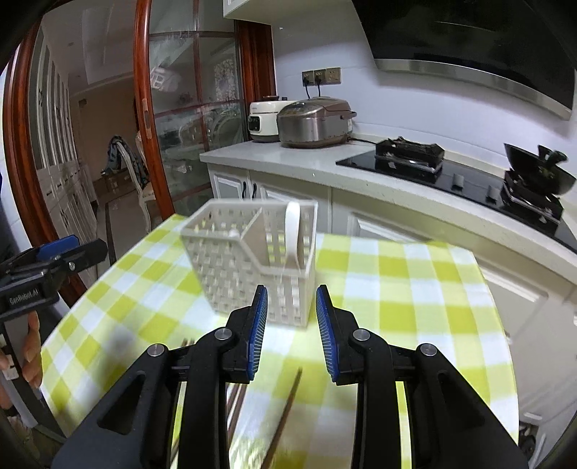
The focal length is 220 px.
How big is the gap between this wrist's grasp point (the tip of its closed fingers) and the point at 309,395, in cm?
15.9

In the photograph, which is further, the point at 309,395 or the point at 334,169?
the point at 334,169

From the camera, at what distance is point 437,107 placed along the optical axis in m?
0.68

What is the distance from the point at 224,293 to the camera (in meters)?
0.28

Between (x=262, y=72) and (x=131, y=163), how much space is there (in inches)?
58.97

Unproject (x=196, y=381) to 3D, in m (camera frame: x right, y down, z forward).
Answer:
(-0.028, 0.043, 0.052)

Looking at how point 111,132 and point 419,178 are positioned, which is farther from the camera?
point 111,132

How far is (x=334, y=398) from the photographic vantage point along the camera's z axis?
19.7 cm

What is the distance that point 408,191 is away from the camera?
0.43 meters

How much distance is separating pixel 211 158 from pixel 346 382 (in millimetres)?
1076

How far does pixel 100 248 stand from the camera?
13.0cm

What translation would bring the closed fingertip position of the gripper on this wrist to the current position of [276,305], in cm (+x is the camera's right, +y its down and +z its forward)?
(-1.8, 4.5, 13.4)

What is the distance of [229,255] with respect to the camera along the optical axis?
232 mm

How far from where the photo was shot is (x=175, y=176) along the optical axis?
1.13 meters

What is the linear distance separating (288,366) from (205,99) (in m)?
1.39

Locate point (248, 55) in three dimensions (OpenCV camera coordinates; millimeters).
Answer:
(-271, -1190, 1065)

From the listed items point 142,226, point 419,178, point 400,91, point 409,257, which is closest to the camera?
point 409,257

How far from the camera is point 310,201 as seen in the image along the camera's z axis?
684 millimetres

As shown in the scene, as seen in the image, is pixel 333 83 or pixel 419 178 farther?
pixel 333 83

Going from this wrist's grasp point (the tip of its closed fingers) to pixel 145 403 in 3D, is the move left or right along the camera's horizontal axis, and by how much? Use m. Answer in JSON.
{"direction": "left", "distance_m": 0.041}

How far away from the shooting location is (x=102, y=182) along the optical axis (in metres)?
3.79

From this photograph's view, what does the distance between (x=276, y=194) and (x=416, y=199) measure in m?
0.49

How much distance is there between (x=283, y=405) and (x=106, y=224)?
3.64 m

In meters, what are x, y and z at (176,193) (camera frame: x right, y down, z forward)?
(-0.665, -0.267, 1.173)

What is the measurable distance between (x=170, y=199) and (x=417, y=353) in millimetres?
1305

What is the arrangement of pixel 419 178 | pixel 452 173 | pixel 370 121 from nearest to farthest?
pixel 419 178 → pixel 452 173 → pixel 370 121

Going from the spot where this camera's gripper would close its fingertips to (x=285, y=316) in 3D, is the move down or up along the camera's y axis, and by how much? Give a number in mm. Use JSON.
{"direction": "down", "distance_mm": 63}
